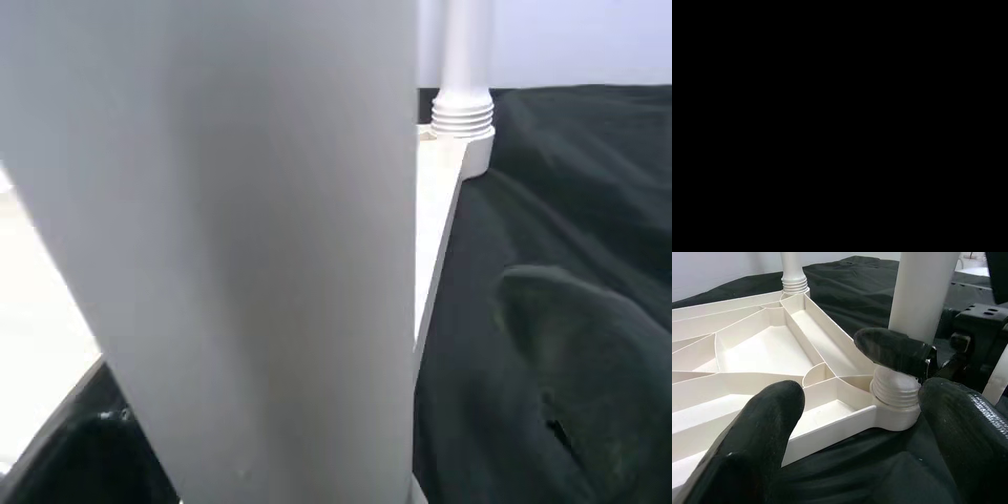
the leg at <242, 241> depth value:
0.03 m
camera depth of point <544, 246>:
0.24 m
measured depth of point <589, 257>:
0.22 m
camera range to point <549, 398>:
0.08 m
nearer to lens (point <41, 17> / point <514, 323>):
Point <41, 17>
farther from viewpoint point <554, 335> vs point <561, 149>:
Point <561, 149>
